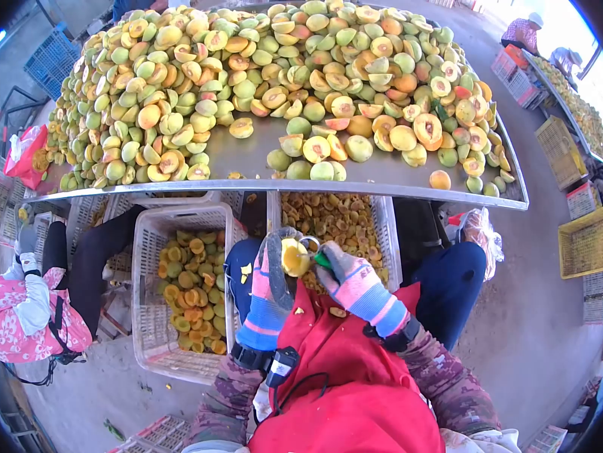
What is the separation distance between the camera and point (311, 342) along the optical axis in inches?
16.49

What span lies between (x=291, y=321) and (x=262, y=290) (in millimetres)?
203

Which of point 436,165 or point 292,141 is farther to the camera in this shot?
point 436,165

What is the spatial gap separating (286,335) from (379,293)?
22.5cm

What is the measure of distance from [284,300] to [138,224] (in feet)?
2.079

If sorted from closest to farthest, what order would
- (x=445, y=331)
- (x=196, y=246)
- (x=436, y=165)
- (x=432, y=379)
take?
1. (x=432, y=379)
2. (x=445, y=331)
3. (x=436, y=165)
4. (x=196, y=246)

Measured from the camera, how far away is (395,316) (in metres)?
0.281

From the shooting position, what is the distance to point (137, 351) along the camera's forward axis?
0.532 m

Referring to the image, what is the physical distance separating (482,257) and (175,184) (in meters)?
0.702

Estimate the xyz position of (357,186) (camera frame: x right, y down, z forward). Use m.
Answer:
(0.114, -0.080, 0.454)

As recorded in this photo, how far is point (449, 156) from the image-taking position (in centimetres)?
49.9

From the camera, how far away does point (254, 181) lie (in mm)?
474

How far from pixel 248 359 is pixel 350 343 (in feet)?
0.723

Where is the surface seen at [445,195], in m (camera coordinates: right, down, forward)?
(0.324, -0.070, 0.444)

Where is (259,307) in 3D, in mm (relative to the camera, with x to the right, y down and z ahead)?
(-56, 108, 294)

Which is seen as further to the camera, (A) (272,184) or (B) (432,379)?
(A) (272,184)

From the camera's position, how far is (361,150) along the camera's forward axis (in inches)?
19.85

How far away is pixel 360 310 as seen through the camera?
30.1cm

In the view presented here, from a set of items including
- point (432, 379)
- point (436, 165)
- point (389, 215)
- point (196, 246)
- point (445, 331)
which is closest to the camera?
point (432, 379)

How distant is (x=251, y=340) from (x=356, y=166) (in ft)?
1.413

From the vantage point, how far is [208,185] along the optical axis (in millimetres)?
468

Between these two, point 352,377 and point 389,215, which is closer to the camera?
point 352,377

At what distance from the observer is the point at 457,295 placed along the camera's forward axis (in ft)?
1.171
